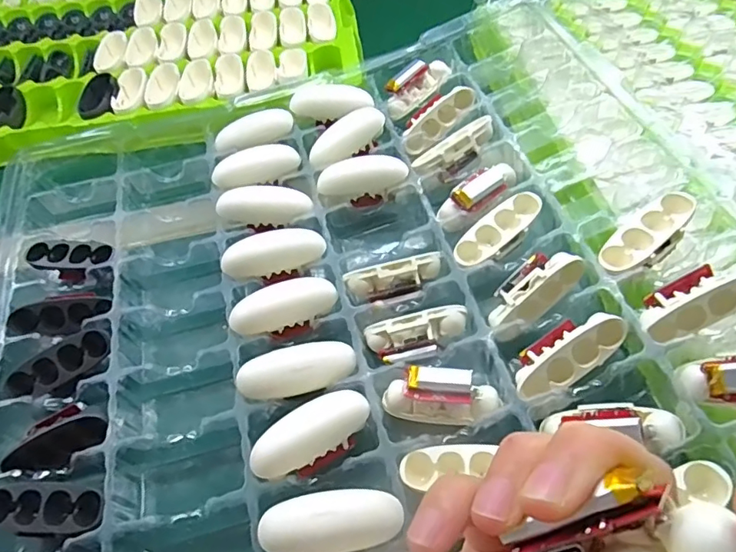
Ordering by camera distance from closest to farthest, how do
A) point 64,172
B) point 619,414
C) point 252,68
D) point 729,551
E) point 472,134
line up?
1. point 729,551
2. point 619,414
3. point 472,134
4. point 64,172
5. point 252,68

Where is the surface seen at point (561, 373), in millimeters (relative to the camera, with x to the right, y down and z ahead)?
(103, 52, 278)

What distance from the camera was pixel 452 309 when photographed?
0.304m

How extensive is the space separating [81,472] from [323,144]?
0.887 ft

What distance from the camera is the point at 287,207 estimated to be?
374 millimetres

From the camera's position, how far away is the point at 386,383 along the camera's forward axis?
0.962 feet

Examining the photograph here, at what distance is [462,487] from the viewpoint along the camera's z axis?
0.413 ft

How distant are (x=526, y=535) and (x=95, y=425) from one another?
249 mm

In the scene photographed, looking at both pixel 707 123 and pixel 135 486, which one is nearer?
pixel 135 486

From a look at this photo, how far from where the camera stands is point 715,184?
1.239ft

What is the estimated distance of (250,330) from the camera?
1.031 feet

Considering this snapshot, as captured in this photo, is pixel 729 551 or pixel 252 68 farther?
pixel 252 68

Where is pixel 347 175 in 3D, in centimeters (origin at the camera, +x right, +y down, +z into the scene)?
(-1.5, -7.3, 38.2)

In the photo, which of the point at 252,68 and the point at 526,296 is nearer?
the point at 526,296

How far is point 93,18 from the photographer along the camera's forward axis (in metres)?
0.596

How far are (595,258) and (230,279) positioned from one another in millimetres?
223

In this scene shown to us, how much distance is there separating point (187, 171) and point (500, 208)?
9.75 inches

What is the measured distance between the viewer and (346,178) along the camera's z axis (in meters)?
0.382

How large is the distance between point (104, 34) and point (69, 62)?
0.048m

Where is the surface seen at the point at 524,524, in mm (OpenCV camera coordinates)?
(35, 55, 116)

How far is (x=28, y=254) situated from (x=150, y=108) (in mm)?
174

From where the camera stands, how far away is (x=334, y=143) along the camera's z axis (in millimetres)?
405

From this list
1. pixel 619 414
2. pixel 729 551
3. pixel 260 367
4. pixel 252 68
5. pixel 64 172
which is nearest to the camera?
pixel 729 551
